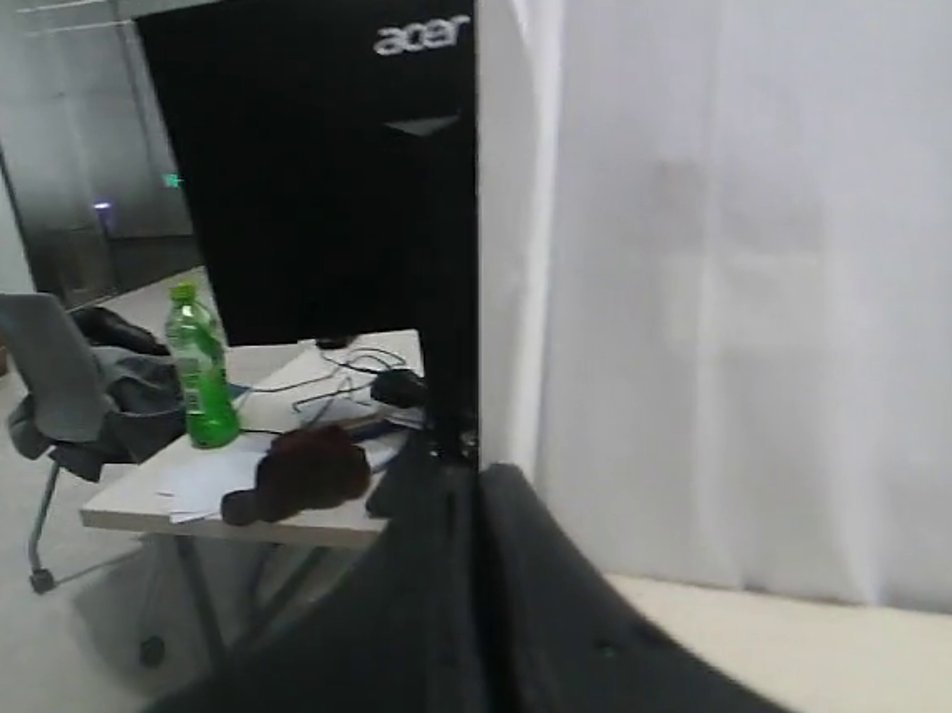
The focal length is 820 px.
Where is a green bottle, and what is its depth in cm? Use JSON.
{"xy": [203, 373], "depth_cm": 111.2}
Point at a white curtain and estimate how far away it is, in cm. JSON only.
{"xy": [750, 281], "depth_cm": 59.8}
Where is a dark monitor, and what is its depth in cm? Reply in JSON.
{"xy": [319, 167], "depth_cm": 90.3}
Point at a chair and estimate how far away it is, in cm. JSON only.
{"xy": [52, 406], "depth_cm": 196.0}
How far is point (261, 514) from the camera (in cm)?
91.0
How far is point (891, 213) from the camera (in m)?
0.563
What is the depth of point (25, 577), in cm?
236.3
